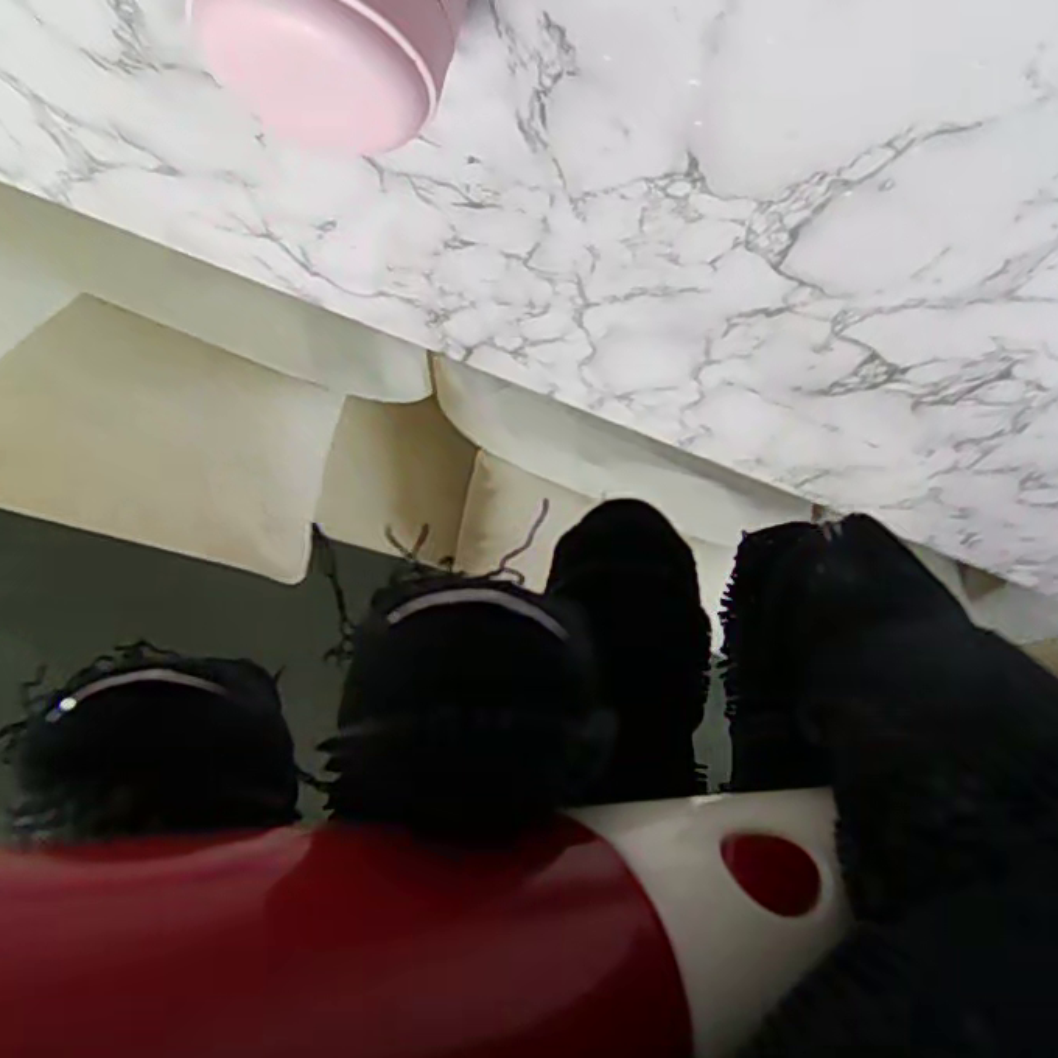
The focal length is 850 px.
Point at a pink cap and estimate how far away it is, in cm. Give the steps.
Location: (332, 64)
Edges: (215, 77), (444, 77)
Apparent size = 444 - 215 = 229 px
True size ≈ 6.0 cm
Distance from the camera = focal length × true size / apparent size = 850 × 6.0 / 229 = 22.3 cm
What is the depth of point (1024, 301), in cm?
33.0
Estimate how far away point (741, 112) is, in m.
0.257
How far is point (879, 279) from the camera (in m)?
0.337
